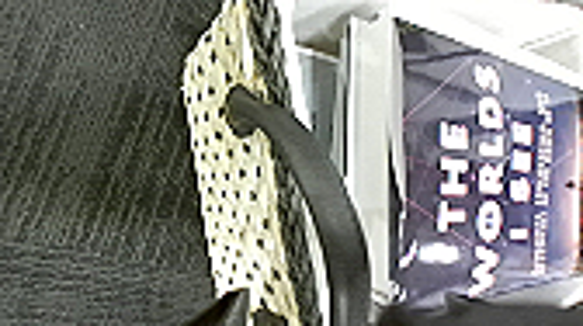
* **the spot at <91, 213> distance from lens:** 24.9 cm
* **the spot at <112, 306> depth from viewpoint:** 25.4 cm
* **camera-nearest of the spot at <39, 78> and the spot at <414, 119>:** the spot at <414, 119>
* **true distance the spot at <397, 81> to the spot at <91, 213>:** 24.5 cm
* **depth to the spot at <397, 81>:** 15.9 cm
